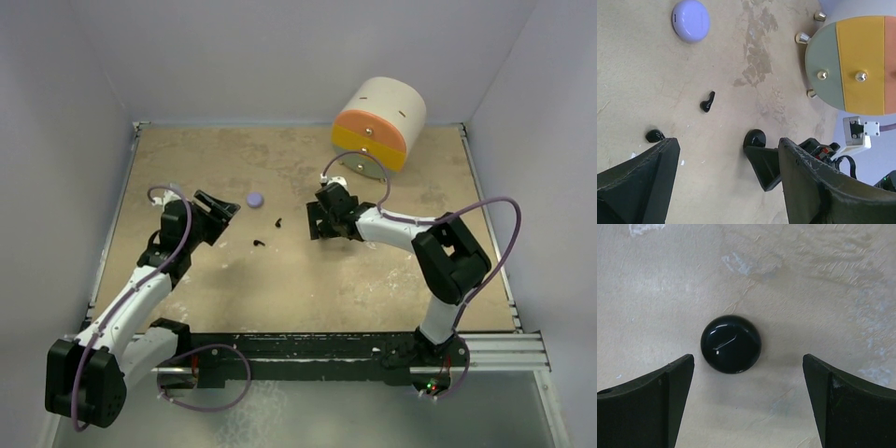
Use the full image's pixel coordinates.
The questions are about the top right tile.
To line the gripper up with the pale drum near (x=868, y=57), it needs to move 25.4 centimeters right.
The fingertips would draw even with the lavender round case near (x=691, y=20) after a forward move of 17.3 centimeters.
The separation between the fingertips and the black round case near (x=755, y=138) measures 26.4 centimeters.
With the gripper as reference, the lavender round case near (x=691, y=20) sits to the left.
